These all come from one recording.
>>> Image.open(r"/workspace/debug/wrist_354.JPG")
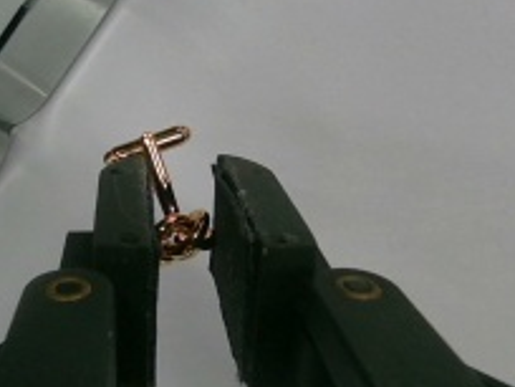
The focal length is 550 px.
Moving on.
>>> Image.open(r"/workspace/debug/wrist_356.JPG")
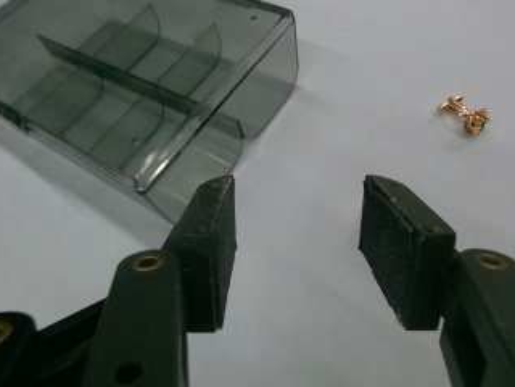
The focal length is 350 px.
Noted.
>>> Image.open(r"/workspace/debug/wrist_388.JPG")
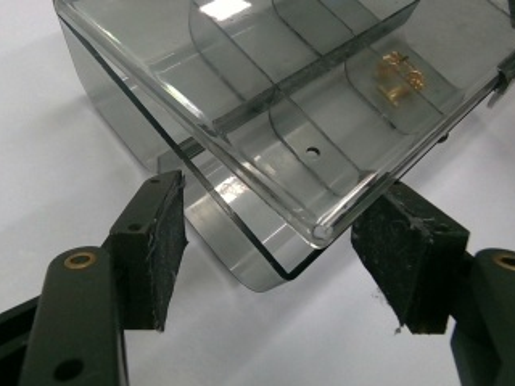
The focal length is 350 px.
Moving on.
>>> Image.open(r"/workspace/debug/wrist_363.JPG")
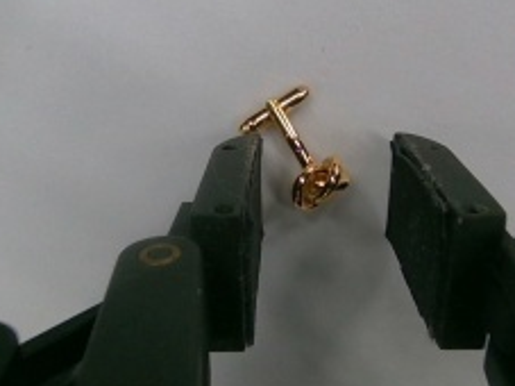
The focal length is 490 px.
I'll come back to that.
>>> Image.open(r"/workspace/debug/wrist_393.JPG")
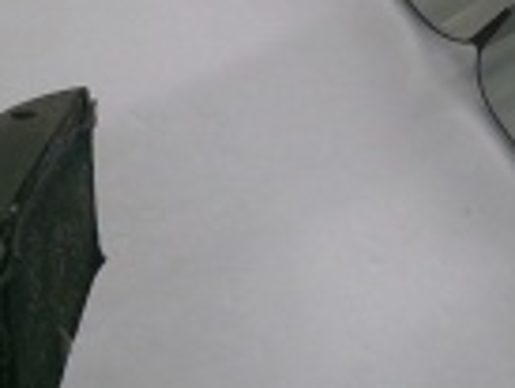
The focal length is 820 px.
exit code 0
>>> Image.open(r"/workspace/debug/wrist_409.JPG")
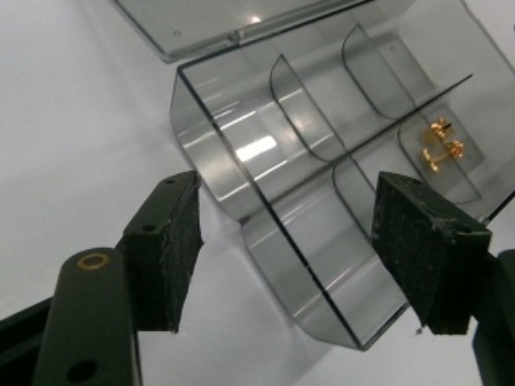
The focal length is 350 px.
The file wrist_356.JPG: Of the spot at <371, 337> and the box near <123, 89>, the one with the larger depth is the box near <123, 89>.
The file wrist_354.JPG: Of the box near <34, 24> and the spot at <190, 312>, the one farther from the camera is the spot at <190, 312>.
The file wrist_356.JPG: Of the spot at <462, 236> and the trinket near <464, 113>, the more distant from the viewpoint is the trinket near <464, 113>.
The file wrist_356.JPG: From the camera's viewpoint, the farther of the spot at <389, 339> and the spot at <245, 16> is the spot at <245, 16>.
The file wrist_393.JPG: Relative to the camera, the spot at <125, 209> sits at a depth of 158 mm.
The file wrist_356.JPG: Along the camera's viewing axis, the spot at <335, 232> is 169 mm out.
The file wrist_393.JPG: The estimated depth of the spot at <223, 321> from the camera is 154 mm.
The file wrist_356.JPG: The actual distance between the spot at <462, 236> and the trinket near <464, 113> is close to 71 mm.
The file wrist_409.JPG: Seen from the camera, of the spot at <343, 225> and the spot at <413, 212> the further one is the spot at <343, 225>.
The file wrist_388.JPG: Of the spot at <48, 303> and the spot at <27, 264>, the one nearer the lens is the spot at <48, 303>.
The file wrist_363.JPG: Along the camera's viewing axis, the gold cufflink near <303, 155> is 107 mm out.
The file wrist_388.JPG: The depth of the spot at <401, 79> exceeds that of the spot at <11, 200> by 73 mm.
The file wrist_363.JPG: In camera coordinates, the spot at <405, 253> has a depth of 87 mm.
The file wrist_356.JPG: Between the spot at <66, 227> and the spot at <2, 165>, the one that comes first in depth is the spot at <66, 227>.
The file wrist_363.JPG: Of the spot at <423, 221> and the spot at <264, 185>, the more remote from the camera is the spot at <264, 185>.
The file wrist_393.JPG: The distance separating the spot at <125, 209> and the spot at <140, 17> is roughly 42 mm.
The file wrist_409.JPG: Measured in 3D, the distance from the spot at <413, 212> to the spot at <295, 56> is 148 mm.
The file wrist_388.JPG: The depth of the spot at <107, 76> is 116 mm.
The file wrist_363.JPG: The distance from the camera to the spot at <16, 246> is 119 mm.
